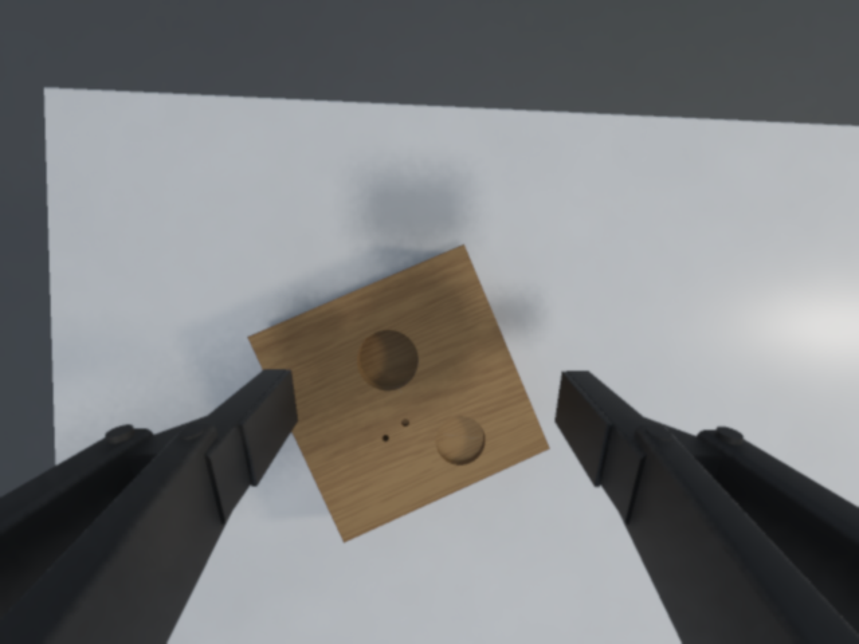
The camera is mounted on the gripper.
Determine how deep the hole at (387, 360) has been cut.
0.4in.
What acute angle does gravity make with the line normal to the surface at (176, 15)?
0°.
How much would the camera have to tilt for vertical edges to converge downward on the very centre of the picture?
4°.
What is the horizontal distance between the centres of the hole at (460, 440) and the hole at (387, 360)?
2.5in.
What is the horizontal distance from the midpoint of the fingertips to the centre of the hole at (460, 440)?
2.1in.
